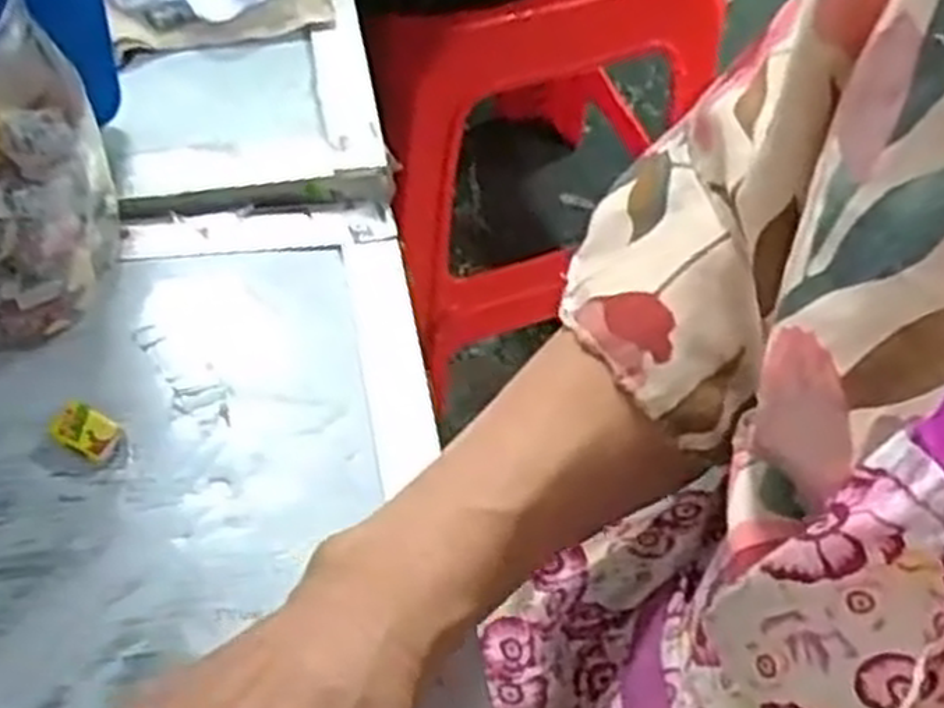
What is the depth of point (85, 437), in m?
0.39
